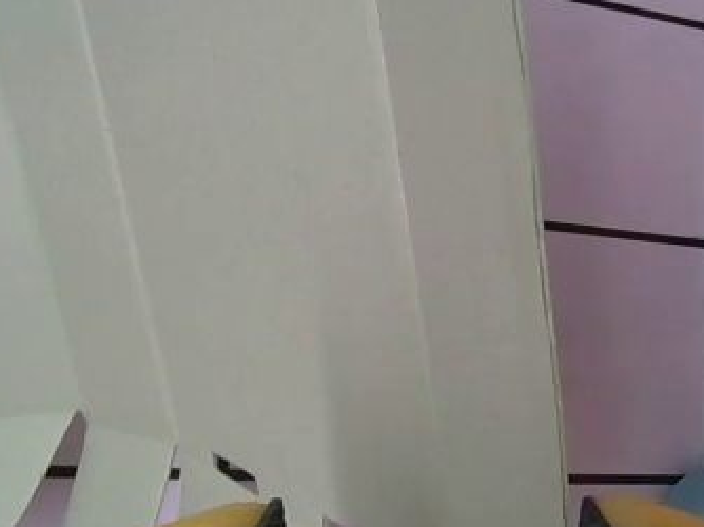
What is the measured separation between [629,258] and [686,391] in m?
0.061

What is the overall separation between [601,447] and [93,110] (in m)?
0.236

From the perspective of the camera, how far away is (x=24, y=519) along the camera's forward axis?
0.907 feet

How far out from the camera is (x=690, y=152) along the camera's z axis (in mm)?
352

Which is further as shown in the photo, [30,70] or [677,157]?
[677,157]

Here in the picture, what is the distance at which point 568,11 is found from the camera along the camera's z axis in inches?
13.56

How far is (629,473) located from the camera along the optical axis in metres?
0.330

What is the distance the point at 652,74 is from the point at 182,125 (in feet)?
0.854

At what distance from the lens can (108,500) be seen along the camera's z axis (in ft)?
0.734

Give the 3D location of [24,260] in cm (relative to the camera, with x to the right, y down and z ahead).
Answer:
(-9.0, -0.1, 23.6)

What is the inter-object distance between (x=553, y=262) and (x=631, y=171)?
5.5cm

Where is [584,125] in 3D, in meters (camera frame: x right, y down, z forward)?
(0.098, -0.058, 0.341)

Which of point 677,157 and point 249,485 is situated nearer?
point 249,485

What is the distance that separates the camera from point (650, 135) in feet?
1.142

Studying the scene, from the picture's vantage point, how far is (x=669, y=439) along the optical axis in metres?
0.336

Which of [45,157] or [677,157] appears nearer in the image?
[45,157]

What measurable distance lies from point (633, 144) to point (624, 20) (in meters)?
0.055

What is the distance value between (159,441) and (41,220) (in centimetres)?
6.8

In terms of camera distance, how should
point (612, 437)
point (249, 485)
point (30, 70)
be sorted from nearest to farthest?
point (249, 485), point (30, 70), point (612, 437)

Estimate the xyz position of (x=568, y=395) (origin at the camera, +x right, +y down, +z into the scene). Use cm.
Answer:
(8.6, 5.2, 32.7)

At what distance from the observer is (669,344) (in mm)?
340

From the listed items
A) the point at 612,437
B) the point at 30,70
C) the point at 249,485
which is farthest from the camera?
the point at 612,437

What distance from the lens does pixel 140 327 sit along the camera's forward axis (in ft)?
0.659
